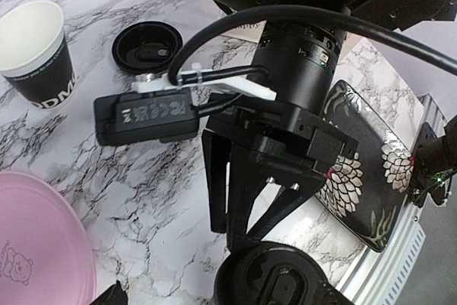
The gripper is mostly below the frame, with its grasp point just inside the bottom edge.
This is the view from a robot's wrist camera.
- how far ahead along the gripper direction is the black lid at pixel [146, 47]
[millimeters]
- 283 millimeters.
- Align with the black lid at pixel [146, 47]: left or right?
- Left.
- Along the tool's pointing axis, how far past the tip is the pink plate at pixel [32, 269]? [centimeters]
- 8.1 centimeters.
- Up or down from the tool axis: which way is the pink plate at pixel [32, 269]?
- Down.
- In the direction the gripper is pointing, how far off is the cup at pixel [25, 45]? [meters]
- 0.139 meters.
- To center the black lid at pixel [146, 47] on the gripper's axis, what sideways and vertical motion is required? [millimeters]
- 96 millimeters left and 100 millimeters up.
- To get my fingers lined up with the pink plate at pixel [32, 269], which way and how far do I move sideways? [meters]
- 0.196 meters left.
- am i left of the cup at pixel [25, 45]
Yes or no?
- No.
